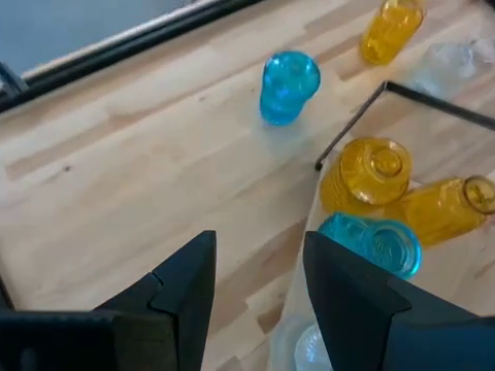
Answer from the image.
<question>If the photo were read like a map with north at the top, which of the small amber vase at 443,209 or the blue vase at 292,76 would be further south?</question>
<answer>The small amber vase.</answer>
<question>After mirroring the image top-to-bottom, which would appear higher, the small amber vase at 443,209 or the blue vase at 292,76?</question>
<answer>The small amber vase.</answer>
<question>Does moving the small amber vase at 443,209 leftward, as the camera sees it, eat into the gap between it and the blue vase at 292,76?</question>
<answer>Yes.</answer>
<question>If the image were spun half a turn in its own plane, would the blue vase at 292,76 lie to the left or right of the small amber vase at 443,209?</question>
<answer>Right.</answer>
